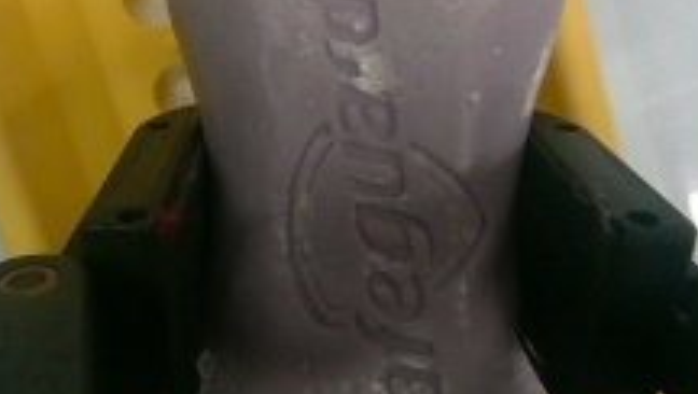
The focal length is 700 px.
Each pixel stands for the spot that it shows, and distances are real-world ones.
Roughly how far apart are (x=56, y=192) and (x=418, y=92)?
6.3cm

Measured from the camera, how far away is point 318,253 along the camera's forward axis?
7.6 cm

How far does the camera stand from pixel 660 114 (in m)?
0.142

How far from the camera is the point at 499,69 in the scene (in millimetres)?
76

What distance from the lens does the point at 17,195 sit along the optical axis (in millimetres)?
97

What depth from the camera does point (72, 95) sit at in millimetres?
115

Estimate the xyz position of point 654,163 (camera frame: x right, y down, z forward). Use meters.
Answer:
(0.060, -0.007, 0.144)

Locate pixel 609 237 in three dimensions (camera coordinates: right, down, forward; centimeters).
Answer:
(2.6, 0.4, 7.2)

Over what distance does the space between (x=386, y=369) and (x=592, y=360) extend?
0.070 feet

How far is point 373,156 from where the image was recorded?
0.239 feet

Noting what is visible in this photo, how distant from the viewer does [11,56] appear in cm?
10.1

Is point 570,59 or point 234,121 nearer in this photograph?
point 234,121

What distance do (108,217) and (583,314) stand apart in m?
0.050

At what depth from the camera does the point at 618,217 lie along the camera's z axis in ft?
0.238

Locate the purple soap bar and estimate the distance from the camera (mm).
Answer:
(366,156), 73 mm

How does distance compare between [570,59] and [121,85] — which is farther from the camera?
[121,85]

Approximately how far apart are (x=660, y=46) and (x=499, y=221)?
79 millimetres

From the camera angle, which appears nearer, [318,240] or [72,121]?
[318,240]
